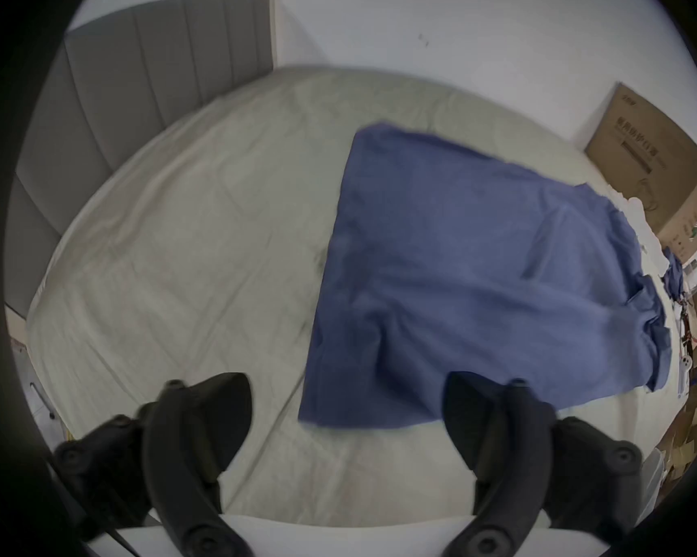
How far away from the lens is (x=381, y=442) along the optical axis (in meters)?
0.120

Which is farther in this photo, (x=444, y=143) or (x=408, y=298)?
(x=444, y=143)

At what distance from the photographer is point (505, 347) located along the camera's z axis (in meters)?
0.154

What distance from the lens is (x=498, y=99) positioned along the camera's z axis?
0.614 meters

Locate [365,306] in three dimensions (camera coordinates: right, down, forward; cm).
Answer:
(1.2, 2.0, 16.7)

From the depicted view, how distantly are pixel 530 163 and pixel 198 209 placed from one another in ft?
1.882

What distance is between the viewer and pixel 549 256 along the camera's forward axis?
21.0 cm

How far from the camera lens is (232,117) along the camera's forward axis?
0.332 metres

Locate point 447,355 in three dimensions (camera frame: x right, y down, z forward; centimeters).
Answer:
(7.0, 5.6, 15.0)

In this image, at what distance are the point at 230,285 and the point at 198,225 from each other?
89 mm

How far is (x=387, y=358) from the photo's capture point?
0.485ft

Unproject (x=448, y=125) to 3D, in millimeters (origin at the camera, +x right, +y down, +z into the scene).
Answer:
(198, -300, 359)

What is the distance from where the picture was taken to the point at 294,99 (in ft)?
1.241

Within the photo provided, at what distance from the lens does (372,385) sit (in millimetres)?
138

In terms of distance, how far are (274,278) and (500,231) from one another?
23.8 cm

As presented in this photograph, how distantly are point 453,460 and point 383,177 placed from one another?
0.274 m

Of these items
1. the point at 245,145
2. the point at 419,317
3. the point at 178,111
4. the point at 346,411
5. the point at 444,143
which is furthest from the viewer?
the point at 178,111

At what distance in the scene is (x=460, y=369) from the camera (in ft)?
0.477

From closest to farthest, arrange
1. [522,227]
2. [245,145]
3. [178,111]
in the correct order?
[522,227]
[245,145]
[178,111]

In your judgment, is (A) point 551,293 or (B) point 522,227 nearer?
(A) point 551,293

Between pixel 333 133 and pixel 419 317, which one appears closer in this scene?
pixel 419 317

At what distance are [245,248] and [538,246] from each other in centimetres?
32.1

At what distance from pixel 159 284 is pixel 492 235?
1.098ft
